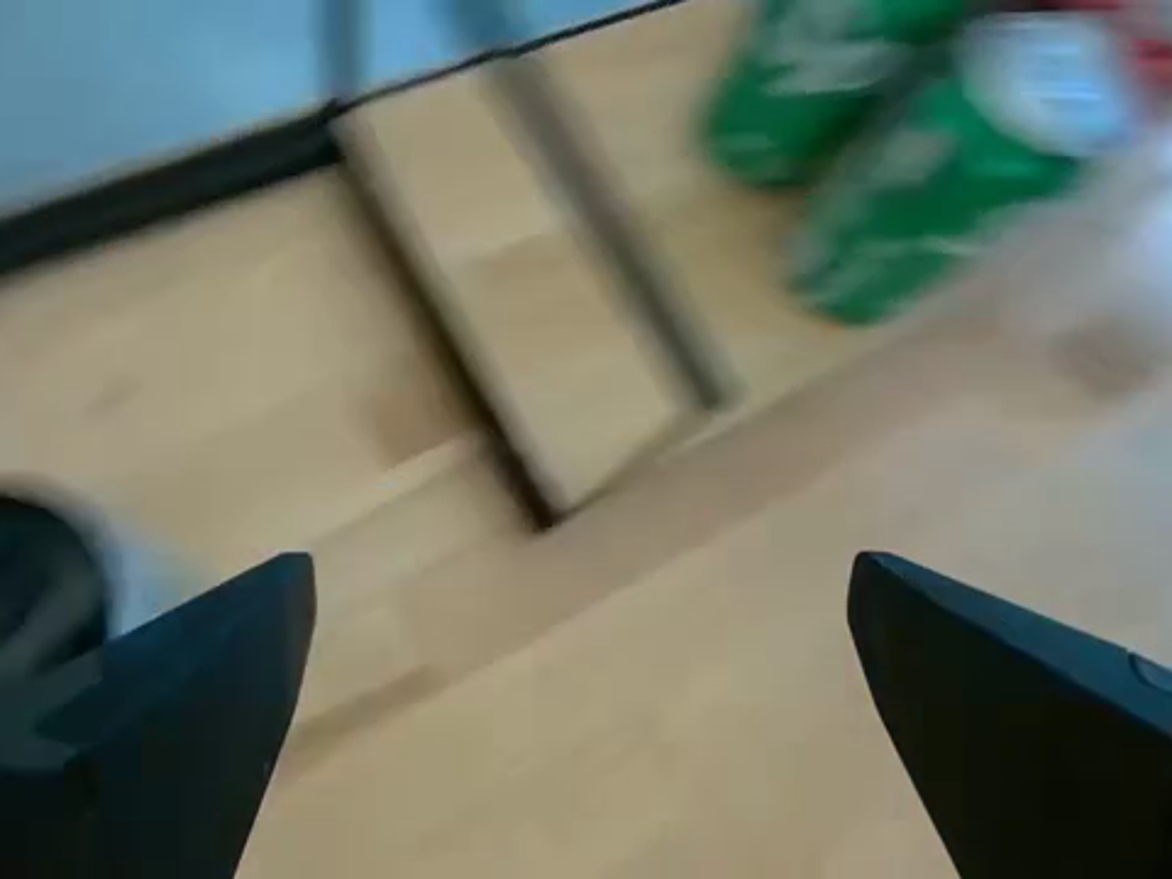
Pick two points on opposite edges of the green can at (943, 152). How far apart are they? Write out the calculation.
True span ~ 5.3 cm
Edges: (901, 104), (1004, 221)
Span in pixels = sqrt((1004 - 901)**2 + (221 - 104)**2) = 156 px
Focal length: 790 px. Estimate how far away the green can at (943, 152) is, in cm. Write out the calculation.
Distance from the camera = focal length * true span / span in pixels = 790 * 5.3 / 156 = 26.8 cm
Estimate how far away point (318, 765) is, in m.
0.311
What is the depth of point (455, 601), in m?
0.337
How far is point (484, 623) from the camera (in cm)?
33.7
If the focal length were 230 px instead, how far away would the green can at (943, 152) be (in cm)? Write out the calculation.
Distance from the camera = focal length * true span / span in pixels = 230 * 5.3 / 156 = 7.8 cm
